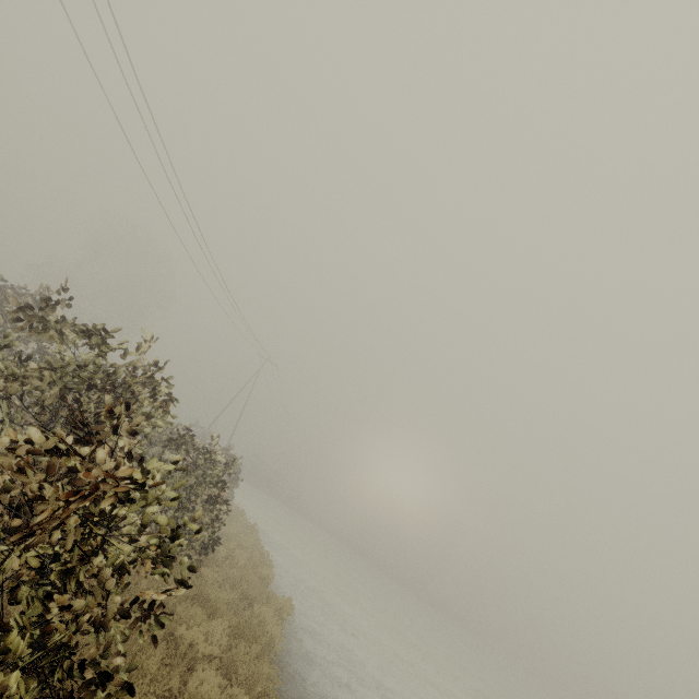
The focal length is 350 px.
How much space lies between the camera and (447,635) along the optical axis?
34719 millimetres

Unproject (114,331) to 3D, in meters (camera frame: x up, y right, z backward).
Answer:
(0.27, -3.59, -5.33)

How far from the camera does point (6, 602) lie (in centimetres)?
454

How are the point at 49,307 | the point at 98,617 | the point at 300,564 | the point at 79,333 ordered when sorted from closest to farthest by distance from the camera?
the point at 98,617
the point at 79,333
the point at 49,307
the point at 300,564

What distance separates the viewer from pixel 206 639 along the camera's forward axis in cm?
609

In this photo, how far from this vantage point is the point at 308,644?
33.2 feet

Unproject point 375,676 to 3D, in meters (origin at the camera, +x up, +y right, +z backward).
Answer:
(-10.70, 0.84, -11.43)

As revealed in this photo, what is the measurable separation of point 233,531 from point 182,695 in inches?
379

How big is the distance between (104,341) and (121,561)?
3.86 metres

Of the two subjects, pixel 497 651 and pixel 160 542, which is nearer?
pixel 160 542

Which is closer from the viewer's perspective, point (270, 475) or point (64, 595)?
point (64, 595)

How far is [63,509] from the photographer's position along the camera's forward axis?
6.80 feet

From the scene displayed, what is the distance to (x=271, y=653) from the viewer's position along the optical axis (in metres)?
7.54

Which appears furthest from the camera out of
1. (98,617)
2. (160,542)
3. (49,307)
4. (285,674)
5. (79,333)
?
(285,674)

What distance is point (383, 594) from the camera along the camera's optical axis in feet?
109

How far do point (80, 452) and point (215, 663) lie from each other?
17.8 ft

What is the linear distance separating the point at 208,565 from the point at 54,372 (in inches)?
278

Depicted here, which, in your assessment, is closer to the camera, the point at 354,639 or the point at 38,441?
the point at 38,441

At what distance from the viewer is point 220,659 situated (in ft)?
20.7
